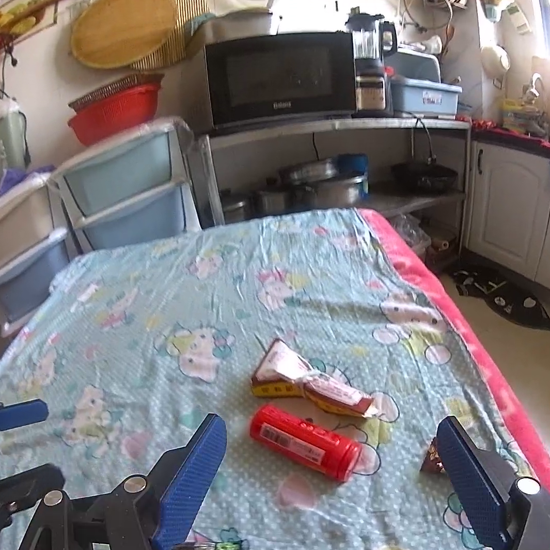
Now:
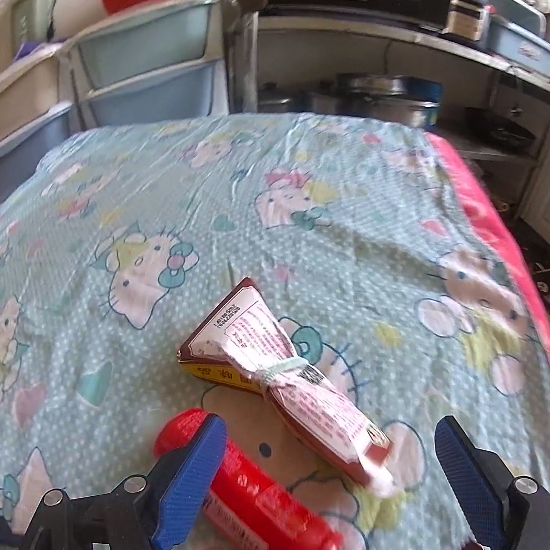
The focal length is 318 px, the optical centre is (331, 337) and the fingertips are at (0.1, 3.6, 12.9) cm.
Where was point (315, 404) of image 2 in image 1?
[330, 385]
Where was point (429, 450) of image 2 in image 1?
[398, 401]
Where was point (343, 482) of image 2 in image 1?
[355, 425]
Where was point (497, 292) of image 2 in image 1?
[421, 311]
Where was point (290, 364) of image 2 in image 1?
[312, 373]
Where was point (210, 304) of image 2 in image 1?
[254, 359]
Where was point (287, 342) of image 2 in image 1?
[307, 364]
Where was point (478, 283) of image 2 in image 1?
[408, 310]
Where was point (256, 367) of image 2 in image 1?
[296, 377]
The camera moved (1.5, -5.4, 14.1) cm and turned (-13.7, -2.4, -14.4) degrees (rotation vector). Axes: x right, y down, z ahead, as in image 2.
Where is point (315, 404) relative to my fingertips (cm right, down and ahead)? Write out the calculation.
Same point in image 1: (330, 385)
Lens distortion: small
With the camera's turn undone = (330, 385) rotated by (13.7, 2.4, 14.4) degrees = (341, 309)
Shift in y = 309 − 404 = -95 px
Pixels from centre = 309 − 337 = -28 px
Depth = (focal length × move down − pixels from centre × move ahead) / shift = (318 × (-5.4) − (-28) × 14.1) / (-95) = (-1717.2 − (-394.8)) / (-95) = -1322.4 / (-95) = 13.9 cm
Right of the camera = (x − centre x) × depth / focal length = (315 − 331) × 13.9 / 318 = -0.7 cm
Down from the camera = (y − centre y) × depth / focal length = (404 − 337) × 13.9 / 318 = 2.9 cm
From the fingertips = (right, down, depth) − fingertips = (-0.7, 2.9, 13.9) − (0.1, 3.6, 12.9) = (-0.8, -0.7, 1.0) cm
Would closing now pinch that exact spot? maybe
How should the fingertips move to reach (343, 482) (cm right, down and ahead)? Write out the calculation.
Same point in image 1: (355, 425)
Lens distortion: large, but it has little effect on this depth
With the camera's turn undone = (355, 425) rotated by (13.7, 2.4, 14.4) degrees = (355, 352)
Shift in y = 352 − 482 = -130 px
Pixels from centre = 352 − 337 = 15 px
Depth = (focal length × move down − pixels from centre × move ahead) / shift = (318 × (-5.4) − 15 × 14.1) / (-130) = (-1717.2 − 211.5) / (-130) = -1928.7 / (-130) = 14.8 cm
Right of the camera ≈ 0.6 cm
Down from the camera ≈ 7.3 cm
From the fingertips = (right, down, depth) − fingertips = (0.6, 7.3, 14.8) − (0.1, 3.6, 12.9) = (0.5, 3.7, 1.9) cm
Would closing now pinch that exact spot? no
